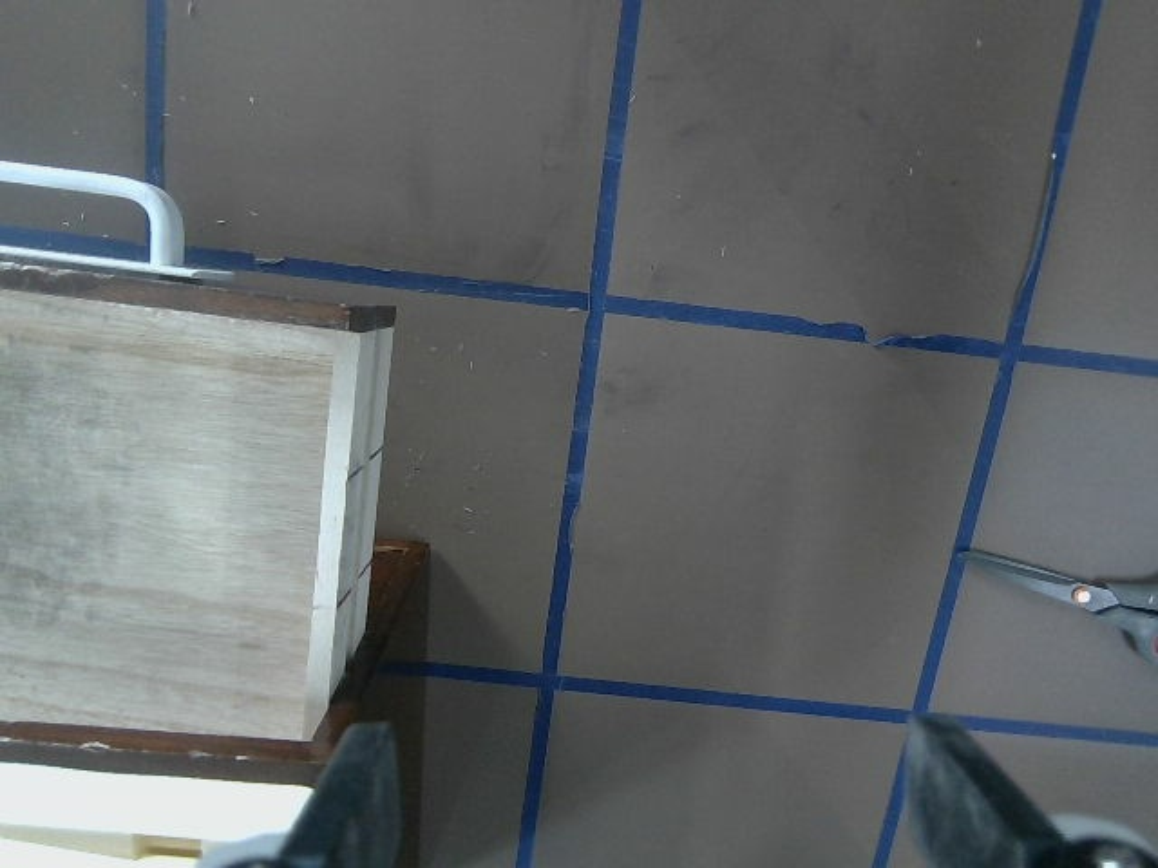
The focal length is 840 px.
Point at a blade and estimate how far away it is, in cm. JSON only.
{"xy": [1052, 583], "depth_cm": 50.8}
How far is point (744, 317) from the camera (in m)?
0.468
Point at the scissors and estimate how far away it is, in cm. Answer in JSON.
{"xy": [1128, 604], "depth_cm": 50.8}
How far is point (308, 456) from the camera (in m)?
0.361
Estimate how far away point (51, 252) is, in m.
0.457
